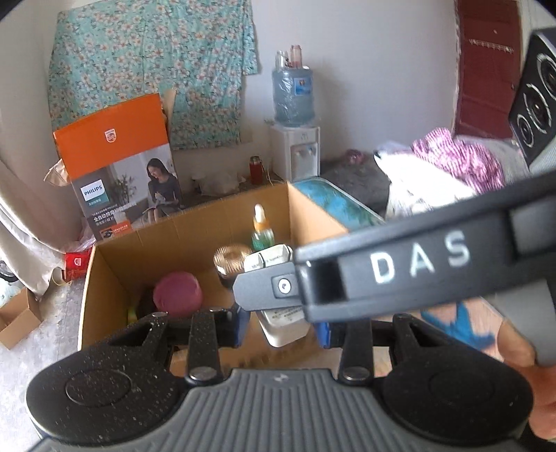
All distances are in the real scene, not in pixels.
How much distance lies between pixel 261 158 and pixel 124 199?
1.069 m

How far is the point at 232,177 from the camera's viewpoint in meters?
1.714

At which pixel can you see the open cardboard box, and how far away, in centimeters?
[115, 257], 33.1 centimeters

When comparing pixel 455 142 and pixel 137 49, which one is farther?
pixel 137 49

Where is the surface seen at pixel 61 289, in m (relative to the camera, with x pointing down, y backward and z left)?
(0.274, -1.003, 1.173)

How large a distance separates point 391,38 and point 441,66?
78.9cm

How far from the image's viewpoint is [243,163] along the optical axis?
175.9 cm

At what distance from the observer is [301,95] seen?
1.423 m

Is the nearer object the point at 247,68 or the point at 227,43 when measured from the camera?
the point at 227,43

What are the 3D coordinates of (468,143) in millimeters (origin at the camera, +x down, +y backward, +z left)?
(-235, -488, -469)

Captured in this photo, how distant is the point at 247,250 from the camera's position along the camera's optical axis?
38.1 centimetres

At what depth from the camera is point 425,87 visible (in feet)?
6.353

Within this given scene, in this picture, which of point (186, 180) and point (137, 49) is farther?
point (186, 180)

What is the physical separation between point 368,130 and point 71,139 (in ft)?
6.845

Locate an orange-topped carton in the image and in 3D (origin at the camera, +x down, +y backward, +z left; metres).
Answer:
(115, 167), at (-0.281, -0.845, 0.650)

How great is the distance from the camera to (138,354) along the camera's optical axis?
6.4 centimetres

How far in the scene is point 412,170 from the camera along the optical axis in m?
0.571

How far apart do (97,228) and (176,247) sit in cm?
84.0

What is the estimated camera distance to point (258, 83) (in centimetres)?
149.7
